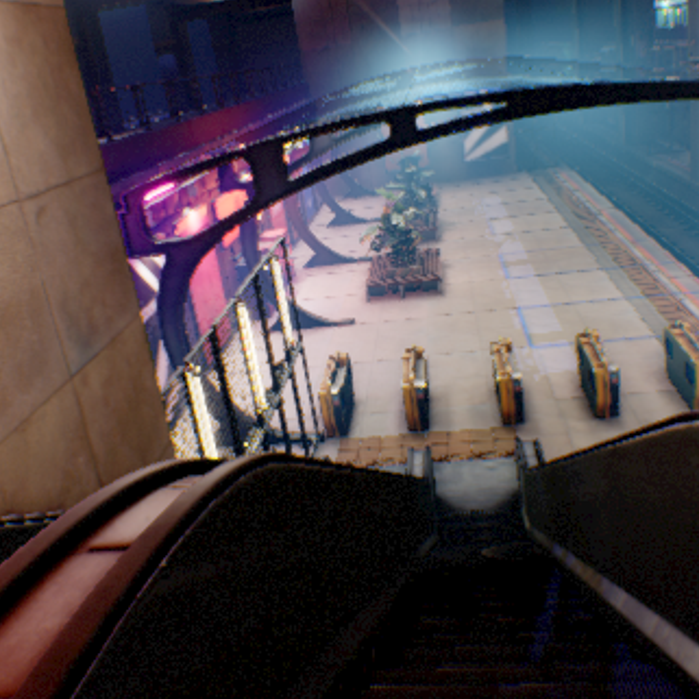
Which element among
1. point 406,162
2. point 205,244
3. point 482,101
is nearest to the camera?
point 482,101

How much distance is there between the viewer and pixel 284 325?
45.4 feet

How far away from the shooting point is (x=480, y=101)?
1290cm

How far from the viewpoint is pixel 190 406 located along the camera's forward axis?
8.96 metres

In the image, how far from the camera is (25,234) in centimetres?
530

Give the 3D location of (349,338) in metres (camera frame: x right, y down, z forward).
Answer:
(-0.02, -0.47, 21.68)

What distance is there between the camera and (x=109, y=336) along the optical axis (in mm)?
6541

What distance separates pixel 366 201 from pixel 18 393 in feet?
122

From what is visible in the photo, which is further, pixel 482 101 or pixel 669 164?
pixel 669 164

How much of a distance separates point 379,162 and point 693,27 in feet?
61.3

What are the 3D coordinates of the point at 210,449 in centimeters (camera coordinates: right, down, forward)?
(-185, 126, 937)

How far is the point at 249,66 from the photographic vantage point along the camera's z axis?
60.2 metres

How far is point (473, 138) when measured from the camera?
134 ft

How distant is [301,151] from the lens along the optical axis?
27.6 m

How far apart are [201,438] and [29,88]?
196 inches

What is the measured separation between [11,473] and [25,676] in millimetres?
3996

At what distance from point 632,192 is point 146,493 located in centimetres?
4075

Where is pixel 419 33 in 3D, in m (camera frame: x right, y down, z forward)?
(4.10, -18.87, 39.51)

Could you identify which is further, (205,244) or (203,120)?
(203,120)

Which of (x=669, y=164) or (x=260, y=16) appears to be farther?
(x=260, y=16)

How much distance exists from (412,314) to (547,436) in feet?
27.9

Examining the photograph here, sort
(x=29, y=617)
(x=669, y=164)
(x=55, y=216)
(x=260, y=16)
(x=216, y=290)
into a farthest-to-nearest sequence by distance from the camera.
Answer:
1. (x=260, y=16)
2. (x=669, y=164)
3. (x=216, y=290)
4. (x=55, y=216)
5. (x=29, y=617)

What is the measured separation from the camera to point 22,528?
4.34 m
